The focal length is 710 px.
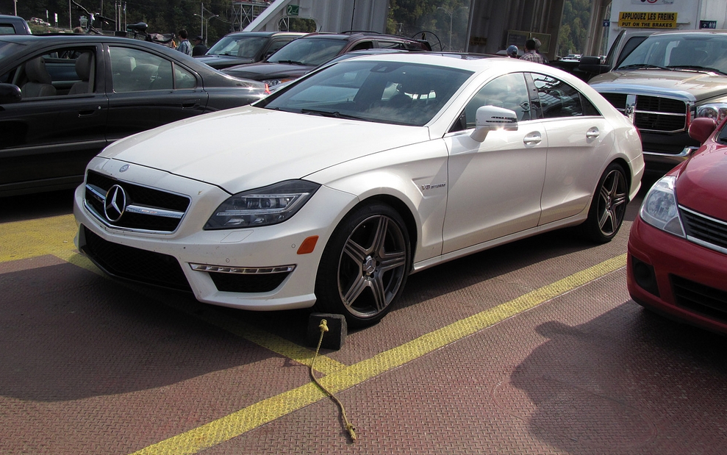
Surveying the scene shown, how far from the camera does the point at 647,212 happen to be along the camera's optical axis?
4177 millimetres

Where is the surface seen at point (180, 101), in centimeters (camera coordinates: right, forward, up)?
(-177, 682, 121)

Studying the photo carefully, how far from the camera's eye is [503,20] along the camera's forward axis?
36.4 m

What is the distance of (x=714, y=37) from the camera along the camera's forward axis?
388 inches

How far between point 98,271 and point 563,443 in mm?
3112

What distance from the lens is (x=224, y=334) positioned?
3.86m

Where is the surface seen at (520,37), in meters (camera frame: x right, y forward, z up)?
(7.55, 34.10, 9.19)

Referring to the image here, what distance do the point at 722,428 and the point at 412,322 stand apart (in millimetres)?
1702

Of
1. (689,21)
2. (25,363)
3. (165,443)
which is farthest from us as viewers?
(689,21)

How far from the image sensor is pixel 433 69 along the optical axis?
4.92 m

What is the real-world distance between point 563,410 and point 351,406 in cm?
99

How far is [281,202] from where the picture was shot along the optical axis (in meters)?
3.53

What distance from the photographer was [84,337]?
12.1 ft

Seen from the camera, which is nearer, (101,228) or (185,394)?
(185,394)

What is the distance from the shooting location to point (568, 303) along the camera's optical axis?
15.3 feet

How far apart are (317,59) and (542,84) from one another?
7.22 metres

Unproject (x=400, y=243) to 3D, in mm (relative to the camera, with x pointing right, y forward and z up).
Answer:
(213, 4102, -94)

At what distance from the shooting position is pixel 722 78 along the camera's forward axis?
8951 millimetres

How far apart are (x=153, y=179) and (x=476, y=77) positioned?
227cm

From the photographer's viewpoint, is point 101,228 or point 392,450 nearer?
point 392,450

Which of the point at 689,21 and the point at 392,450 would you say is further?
the point at 689,21

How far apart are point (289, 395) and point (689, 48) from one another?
28.8 feet

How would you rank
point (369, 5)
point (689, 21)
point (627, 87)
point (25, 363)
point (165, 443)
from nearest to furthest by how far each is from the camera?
point (165, 443) → point (25, 363) → point (627, 87) → point (689, 21) → point (369, 5)
